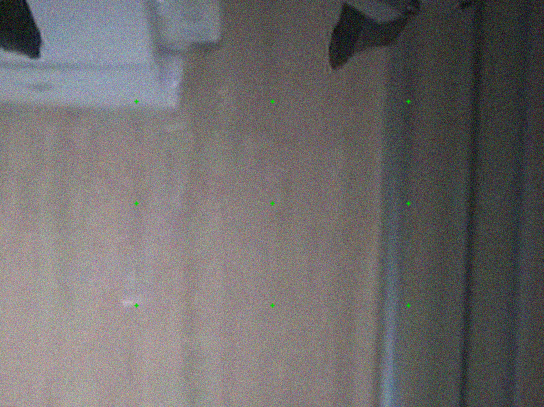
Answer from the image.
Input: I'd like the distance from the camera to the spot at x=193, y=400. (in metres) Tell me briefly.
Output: It's roughly 1.092m from the lens.
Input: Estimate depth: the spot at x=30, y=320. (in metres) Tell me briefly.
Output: 1.094m, roughly.
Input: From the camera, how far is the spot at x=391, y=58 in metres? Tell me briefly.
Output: Close to 1.062m.
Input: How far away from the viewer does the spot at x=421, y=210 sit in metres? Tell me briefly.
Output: 1.032m, roughly.
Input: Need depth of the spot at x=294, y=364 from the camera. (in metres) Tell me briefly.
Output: Roughly 1.090m from the viewpoint.
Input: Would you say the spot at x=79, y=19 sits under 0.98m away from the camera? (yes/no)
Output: yes
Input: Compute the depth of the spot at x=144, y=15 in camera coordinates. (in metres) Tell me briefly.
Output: Approximately 0.757m.
